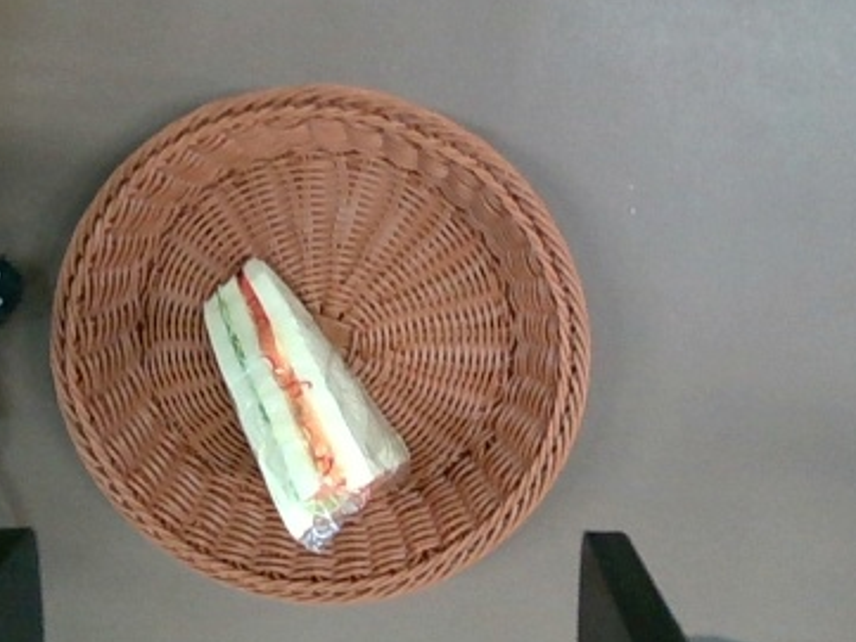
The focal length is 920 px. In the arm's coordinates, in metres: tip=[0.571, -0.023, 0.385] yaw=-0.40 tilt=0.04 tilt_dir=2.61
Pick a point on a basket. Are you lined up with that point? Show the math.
Basket: at (456, 235)
Where the gripper would land: (387, 236)
Offset right in the image ≈ 0.040 m
Offset up in the image ≈ 0.000 m
Image right, in the arm's axes = (cos(yaw), sin(yaw)) = (cos(-0.40), sin(-0.40)) = (0.921, -0.389)
Image up, in the arm's axes = (-sin(yaw), cos(yaw)) = (0.389, 0.921)
Move = offset right × image right + offset up × image up = 0.040 × (0.921, -0.389) + 0.000 × (0.389, 0.921) = (0.037, -0.016) m
Target = tip + move = (0.571, -0.023) + (0.037, -0.016) = (0.608, -0.039) m
Distance to move = √(0.037² + (-0.016)²) = 0.040 m
Lined up (within 0.02 m)? 0.040 ≥ 0.02, so no
